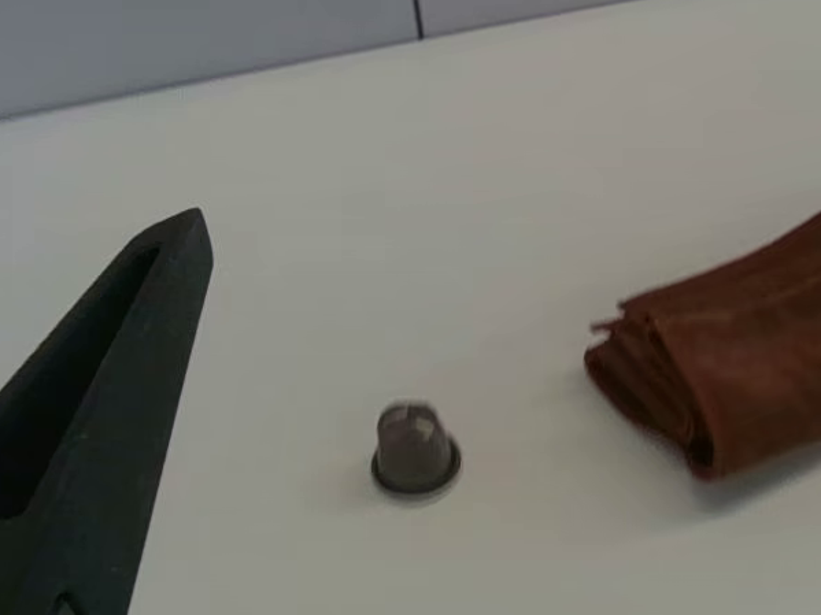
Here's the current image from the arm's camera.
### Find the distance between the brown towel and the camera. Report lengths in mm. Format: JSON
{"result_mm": 338}

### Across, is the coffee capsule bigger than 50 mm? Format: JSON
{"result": false}

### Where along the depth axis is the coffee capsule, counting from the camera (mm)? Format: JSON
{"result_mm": 333}

